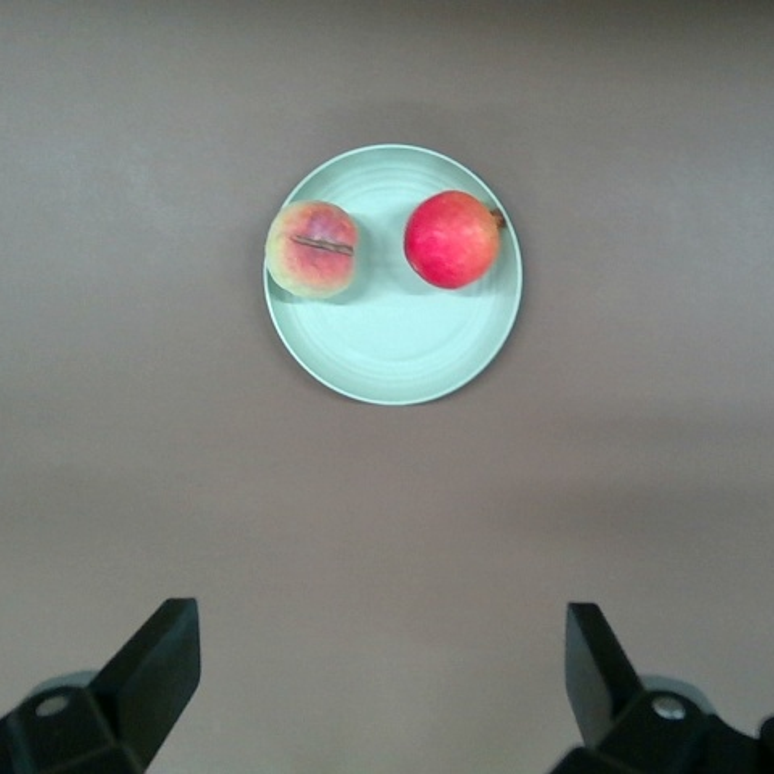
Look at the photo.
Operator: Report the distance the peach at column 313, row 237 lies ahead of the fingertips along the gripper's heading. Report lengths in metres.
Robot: About 0.363 metres.
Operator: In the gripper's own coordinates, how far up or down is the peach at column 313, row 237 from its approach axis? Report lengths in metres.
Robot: Up 0.142 metres.
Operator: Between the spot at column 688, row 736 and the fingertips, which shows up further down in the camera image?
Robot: The spot at column 688, row 736.
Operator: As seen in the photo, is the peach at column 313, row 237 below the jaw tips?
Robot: No.
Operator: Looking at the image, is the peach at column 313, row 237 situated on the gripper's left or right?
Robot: Left.
